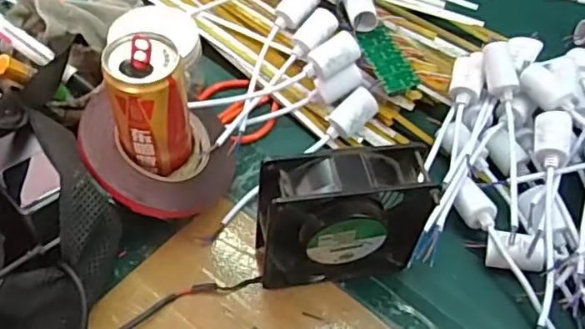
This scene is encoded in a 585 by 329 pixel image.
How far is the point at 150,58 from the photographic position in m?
0.41

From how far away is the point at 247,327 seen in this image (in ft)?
1.44

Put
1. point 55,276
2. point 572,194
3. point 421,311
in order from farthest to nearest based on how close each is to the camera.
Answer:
point 572,194
point 421,311
point 55,276

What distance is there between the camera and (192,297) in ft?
1.48

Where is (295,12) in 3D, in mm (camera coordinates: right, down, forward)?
(3, -157, 589)

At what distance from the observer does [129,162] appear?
45.4 cm

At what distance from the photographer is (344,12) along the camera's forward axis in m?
0.59

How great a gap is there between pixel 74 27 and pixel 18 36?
52 mm

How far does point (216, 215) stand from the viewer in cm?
49.6

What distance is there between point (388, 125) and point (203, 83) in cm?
19.5

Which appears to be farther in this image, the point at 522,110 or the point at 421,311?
the point at 522,110

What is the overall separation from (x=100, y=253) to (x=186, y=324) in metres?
0.08

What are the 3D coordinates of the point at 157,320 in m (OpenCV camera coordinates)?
(-0.103, 0.119, 0.439)

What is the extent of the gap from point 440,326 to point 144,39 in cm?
31.5

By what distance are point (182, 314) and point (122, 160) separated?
0.13m

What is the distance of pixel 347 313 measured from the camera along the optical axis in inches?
17.86

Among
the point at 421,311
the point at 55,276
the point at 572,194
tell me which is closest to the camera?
the point at 55,276

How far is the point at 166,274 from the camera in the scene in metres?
0.46

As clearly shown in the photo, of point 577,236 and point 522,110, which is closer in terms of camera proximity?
point 577,236

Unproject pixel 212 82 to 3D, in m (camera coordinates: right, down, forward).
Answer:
(-0.083, -0.086, 0.599)

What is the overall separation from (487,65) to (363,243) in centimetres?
22.7

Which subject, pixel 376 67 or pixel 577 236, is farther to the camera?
pixel 376 67

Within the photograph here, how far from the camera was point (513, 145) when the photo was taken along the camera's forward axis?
514 millimetres
